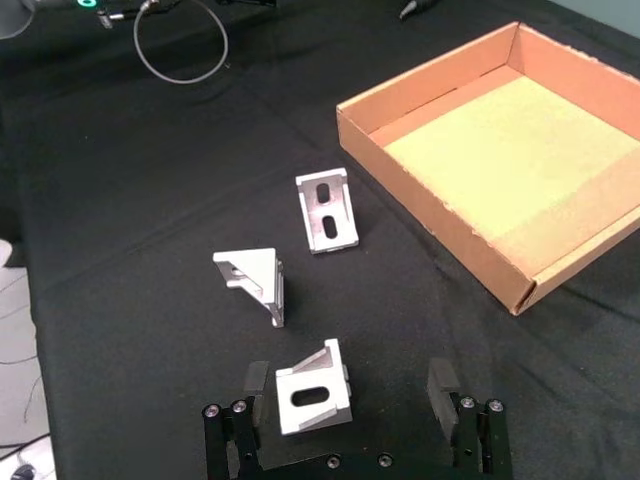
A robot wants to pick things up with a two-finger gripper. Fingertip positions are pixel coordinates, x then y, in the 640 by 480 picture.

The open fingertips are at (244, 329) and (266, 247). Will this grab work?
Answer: Yes

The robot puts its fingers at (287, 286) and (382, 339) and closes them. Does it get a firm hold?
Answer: No

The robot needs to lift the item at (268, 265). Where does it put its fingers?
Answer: [[233, 307], [300, 271]]

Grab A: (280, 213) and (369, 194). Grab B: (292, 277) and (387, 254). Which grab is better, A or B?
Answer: A

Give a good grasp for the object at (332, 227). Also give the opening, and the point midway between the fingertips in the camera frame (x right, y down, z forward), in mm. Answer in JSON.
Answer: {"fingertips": [[290, 225], [366, 210]], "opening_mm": 56, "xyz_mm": [7, -16, 287]}

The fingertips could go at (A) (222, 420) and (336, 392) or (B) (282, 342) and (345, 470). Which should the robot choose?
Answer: B

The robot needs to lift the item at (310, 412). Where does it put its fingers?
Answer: [[261, 413], [365, 379]]

